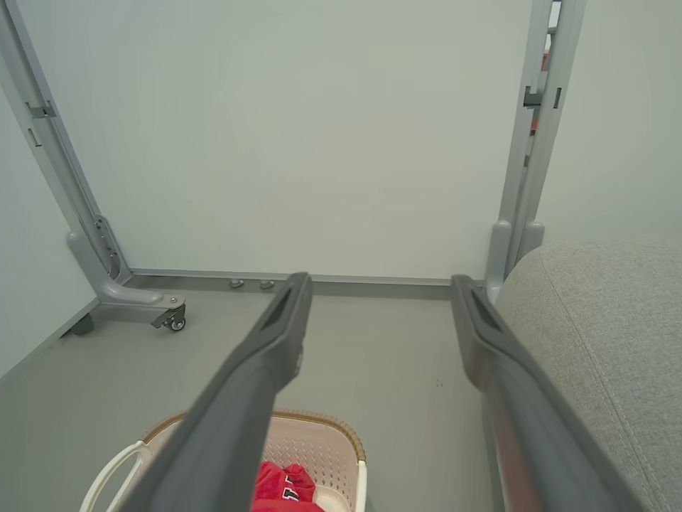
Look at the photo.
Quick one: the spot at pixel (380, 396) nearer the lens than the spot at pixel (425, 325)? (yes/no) yes
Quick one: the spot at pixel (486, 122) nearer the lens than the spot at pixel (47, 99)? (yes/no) yes
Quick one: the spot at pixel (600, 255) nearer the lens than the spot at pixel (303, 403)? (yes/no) yes
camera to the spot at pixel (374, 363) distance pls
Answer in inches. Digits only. 28.2
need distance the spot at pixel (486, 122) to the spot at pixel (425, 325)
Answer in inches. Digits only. 17.8
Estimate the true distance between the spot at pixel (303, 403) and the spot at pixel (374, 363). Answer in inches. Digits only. 6.4
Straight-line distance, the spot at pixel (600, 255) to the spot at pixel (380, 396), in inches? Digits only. 17.2
